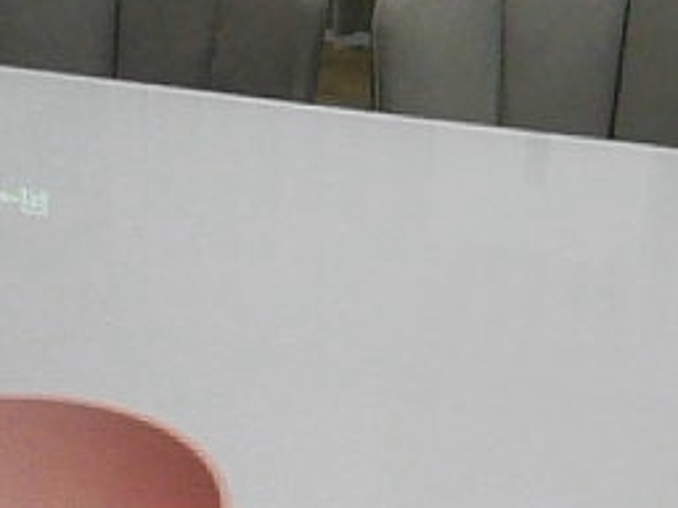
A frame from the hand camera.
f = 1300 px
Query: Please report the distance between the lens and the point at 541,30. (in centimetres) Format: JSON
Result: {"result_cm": 123.7}
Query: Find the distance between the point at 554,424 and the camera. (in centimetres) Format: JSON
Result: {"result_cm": 51.9}
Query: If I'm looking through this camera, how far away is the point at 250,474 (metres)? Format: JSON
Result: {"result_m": 0.480}
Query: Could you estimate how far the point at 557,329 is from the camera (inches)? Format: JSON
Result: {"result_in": 23.7}
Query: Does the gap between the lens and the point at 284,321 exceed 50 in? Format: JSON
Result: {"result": false}
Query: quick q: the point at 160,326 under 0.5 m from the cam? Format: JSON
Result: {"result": false}
